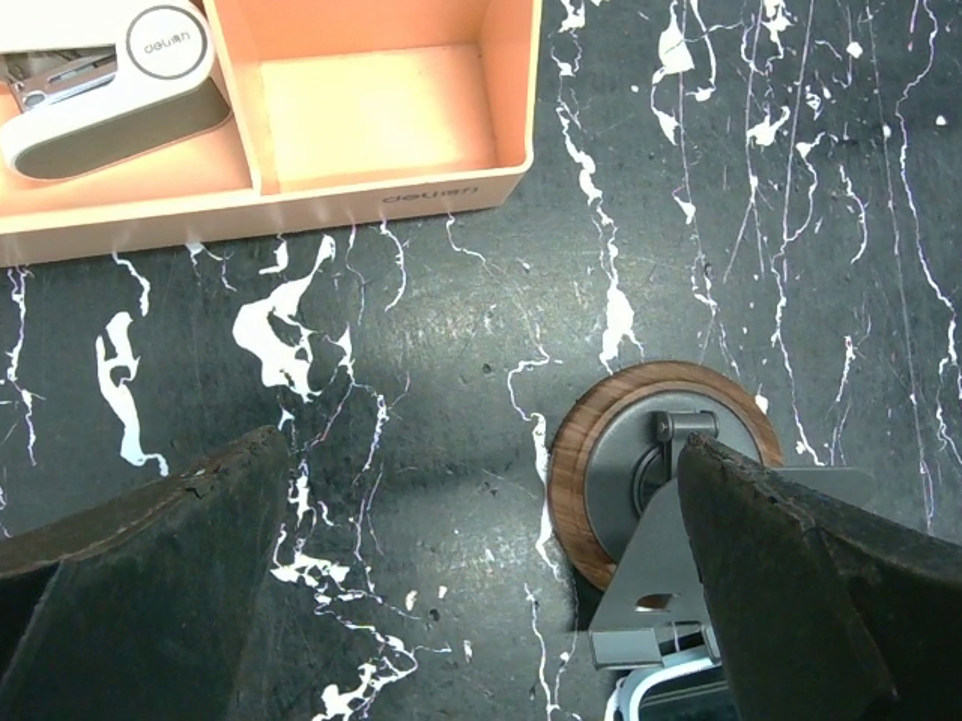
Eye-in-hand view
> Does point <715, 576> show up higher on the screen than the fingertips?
No.
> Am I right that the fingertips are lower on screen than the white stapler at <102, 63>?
Yes.
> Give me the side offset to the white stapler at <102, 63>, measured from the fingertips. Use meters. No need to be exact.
0.10m to the left or so.
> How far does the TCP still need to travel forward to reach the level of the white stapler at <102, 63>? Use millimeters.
About 94mm along the axis.
